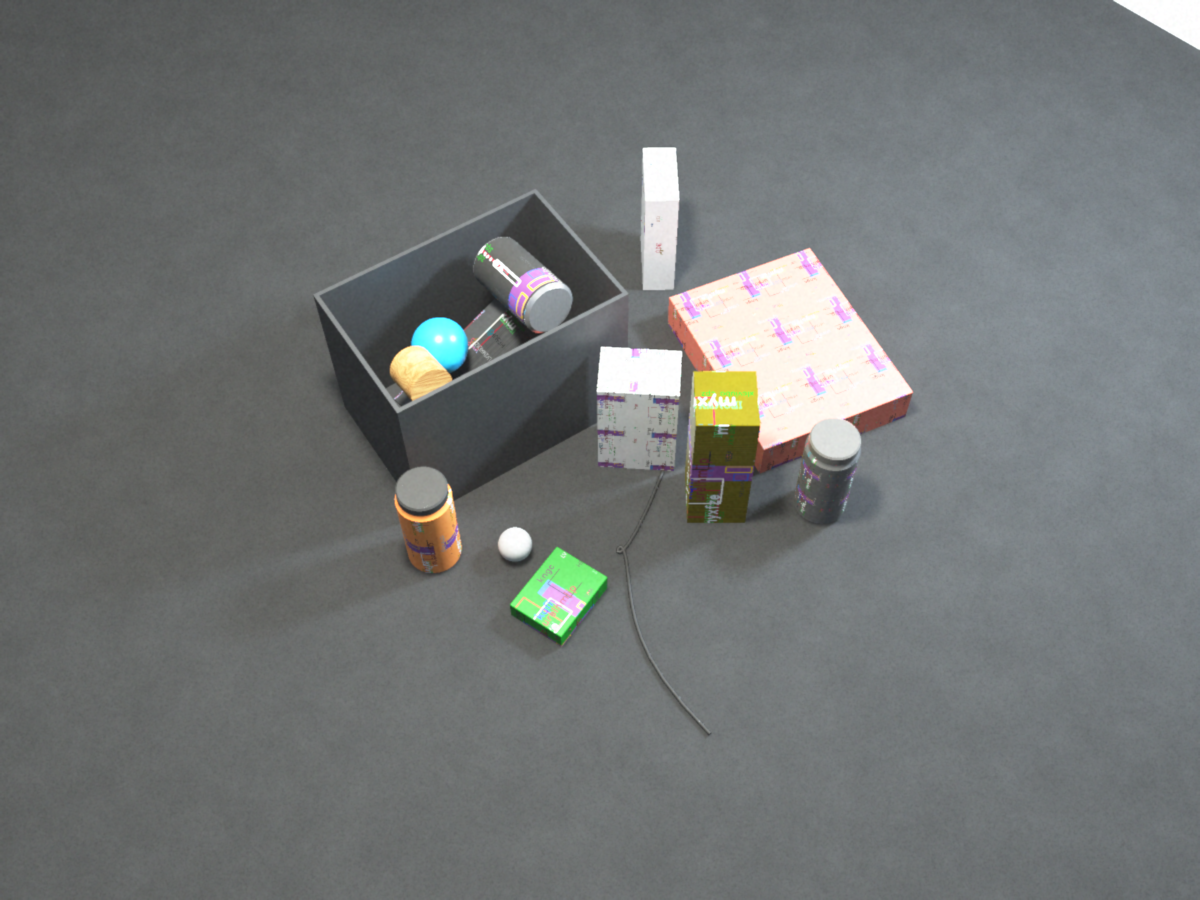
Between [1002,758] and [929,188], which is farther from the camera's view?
[929,188]

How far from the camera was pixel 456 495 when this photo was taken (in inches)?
64.42

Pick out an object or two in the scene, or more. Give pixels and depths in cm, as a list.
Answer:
- cylinder [417, 372]: 150.0 cm

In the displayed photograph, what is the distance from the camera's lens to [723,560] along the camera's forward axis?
1.593 meters

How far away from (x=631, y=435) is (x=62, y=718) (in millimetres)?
715

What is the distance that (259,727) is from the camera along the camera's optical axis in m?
1.481

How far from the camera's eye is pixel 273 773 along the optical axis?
1451 millimetres

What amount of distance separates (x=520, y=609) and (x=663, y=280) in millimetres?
526

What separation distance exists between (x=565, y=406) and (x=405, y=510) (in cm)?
26.1

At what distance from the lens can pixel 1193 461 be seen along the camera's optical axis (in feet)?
5.467

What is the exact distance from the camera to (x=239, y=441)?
5.556ft

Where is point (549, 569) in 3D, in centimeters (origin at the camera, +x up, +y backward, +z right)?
(-13.8, -155.8, -5.8)

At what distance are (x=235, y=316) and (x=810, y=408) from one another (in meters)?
0.774

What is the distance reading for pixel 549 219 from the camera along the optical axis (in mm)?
1625

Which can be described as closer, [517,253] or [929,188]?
[517,253]

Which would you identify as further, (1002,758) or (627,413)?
(627,413)

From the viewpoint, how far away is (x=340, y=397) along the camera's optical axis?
173.0 centimetres

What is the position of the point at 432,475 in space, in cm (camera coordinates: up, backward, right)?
(-2.8, -149.2, -18.6)
